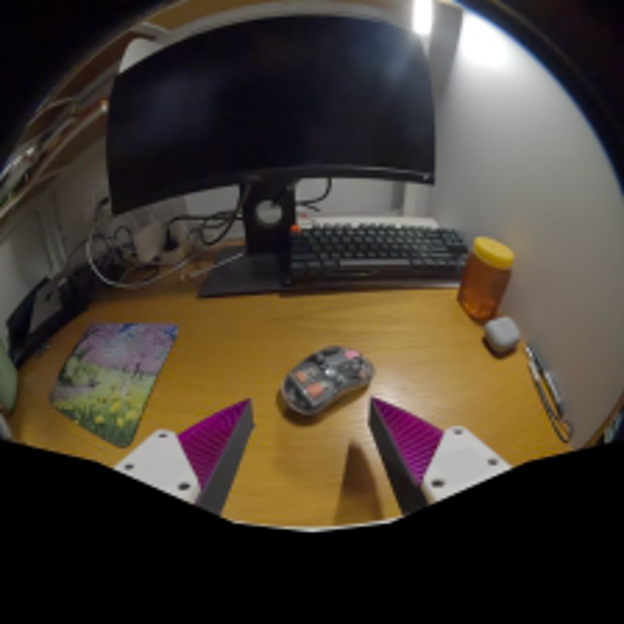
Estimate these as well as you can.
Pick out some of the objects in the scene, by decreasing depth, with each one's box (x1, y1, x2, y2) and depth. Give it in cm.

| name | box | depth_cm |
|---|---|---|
| black keyboard | [287, 223, 468, 290] | 38.4 |
| orange bottle | [457, 237, 515, 320] | 28.0 |
| transparent computer mouse | [281, 345, 373, 415] | 23.0 |

